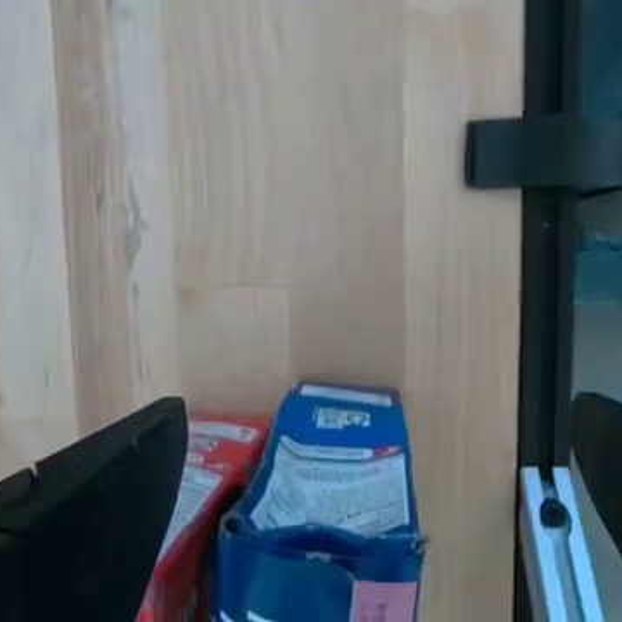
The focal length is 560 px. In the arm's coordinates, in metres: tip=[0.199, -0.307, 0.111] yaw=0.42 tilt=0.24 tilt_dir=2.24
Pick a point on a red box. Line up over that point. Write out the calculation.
Red box: pixel (206, 484)
Spot straight below the gripper: (368, 330)
Gap right in the picture ≈ -0.049 m
Gap up in the picture ≈ -0.037 m
Picture right, in the arm's axes = (cos(yaw), sin(yaw)) = (cos(0.42), sin(0.42)) = (0.913, 0.408)
Picture up, in the arm's axes = (-sin(yaw), cos(yaw)) = (-0.408, 0.913)
Move = gap right × picture right + gap up × picture up = -0.049 × (0.913, 0.408) + (-0.037) × (-0.408, 0.913) = (-0.030, -0.054) m
New position = tip + move = (0.199, -0.307) + (-0.030, -0.054) = (0.169, -0.361) m
Length of the move = √((-0.030)² + (-0.054)²) = 0.062 m
Lined up to begin with (within 0.02 m)? 0.062 ≥ 0.02, so no
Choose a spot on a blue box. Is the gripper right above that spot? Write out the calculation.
Blue box: pixel (323, 493)
Spot straight below the gripper: (368, 330)
Gap right in the picture ≈ -0.012 m
Gap up in the picture ≈ -0.026 m
Picture right, in the arm's axes = (cos(yaw), sin(yaw)) = (cos(0.42), sin(0.42)) = (0.913, 0.408)
Picture up, in the arm's axes = (-sin(yaw), cos(yaw)) = (-0.408, 0.913)
Move = gap right × picture right + gap up × picture up = -0.012 × (0.913, 0.408) + (-0.026) × (-0.408, 0.913) = (0.000, -0.029) m
New position = tip + move = (0.199, -0.307) + (0.000, -0.029) = (0.199, -0.336) m
Length of the move = √(0.000² + (-0.029)²) = 0.029 m
Lined up (within 0.02 m)? 0.029 ≥ 0.02, so no
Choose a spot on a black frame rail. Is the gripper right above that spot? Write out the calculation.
Black frame rail: pixel (546, 260)
Spot straight below the gripper: (368, 330)
Gap right in the picture ≈ 0.067 m
Gap up in the picture ≈ 0.028 m
Picture right, in the arm's axes = (cos(yaw), sin(yaw)) = (cos(0.42), sin(0.42)) = (0.913, 0.408)
Picture up, in the arm's axes = (-sin(yaw), cos(yaw)) = (-0.408, 0.913)
Move = gap right × picture right + gap up × picture up = 0.067 × (0.913, 0.408) + 0.028 × (-0.408, 0.913) = (0.050, 0.053) m
New position = tip + move = (0.199, -0.307) + (0.050, 0.053) = (0.249, -0.254) m
Length of the move = √(0.050² + 0.053²) = 0.073 m
Lined up (within 0.02 m)? 0.073 ≥ 0.02, so no
